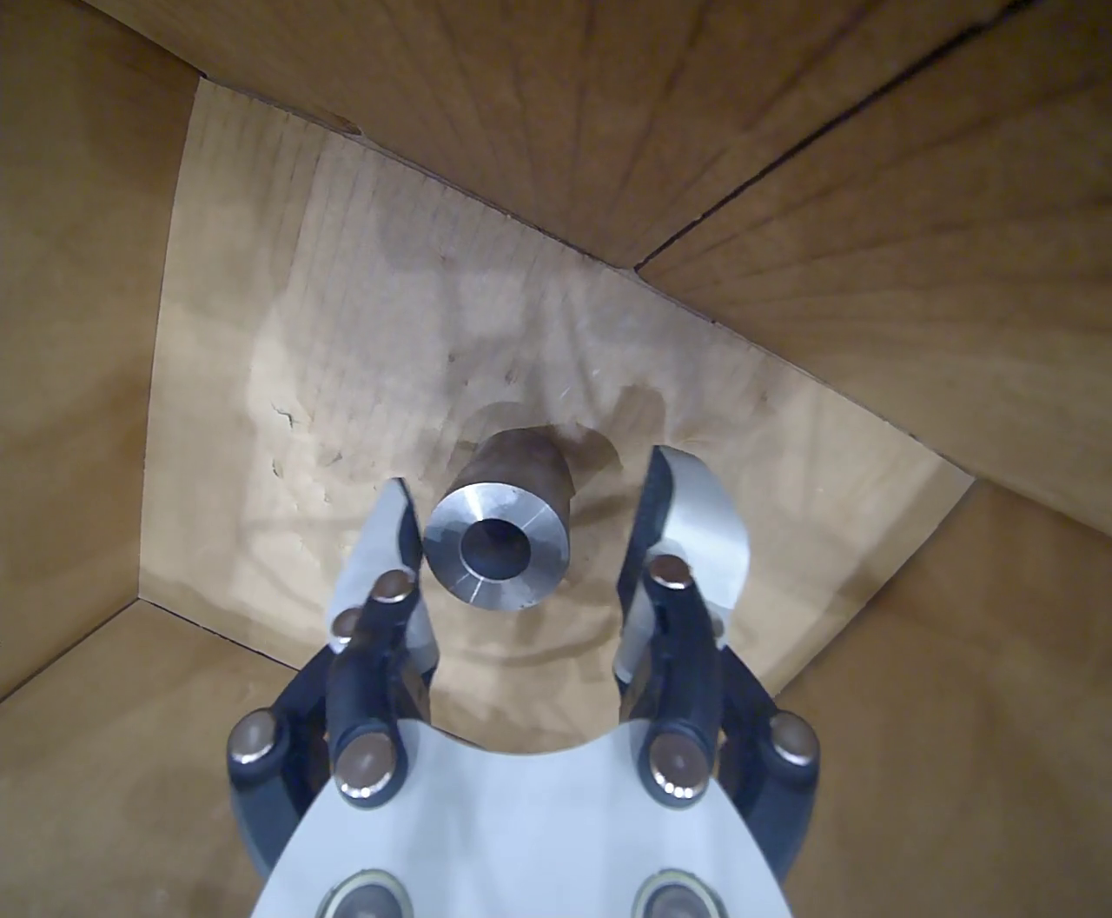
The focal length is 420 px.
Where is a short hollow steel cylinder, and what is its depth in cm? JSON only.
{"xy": [496, 547], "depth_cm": 10.8}
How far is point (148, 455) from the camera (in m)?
0.160
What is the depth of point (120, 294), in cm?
12.1
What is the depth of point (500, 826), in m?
0.052
